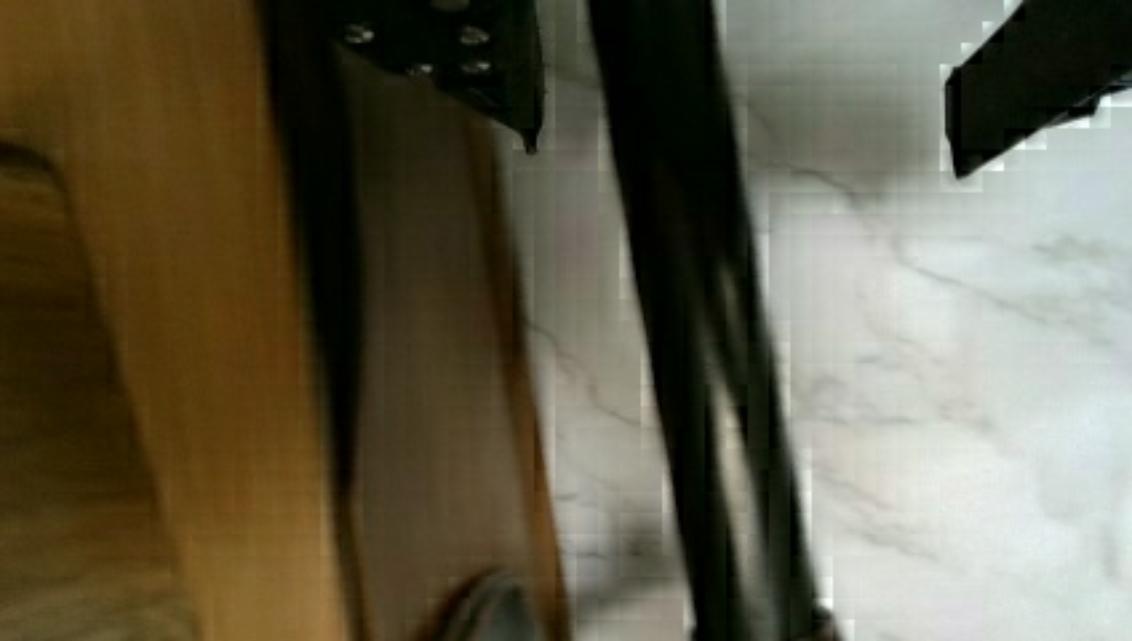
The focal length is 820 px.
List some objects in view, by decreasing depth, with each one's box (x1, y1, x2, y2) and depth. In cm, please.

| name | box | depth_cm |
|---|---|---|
| black metal bar | [590, 0, 817, 641] | 13.6 |
| black metal bar | [256, 0, 366, 638] | 10.7 |

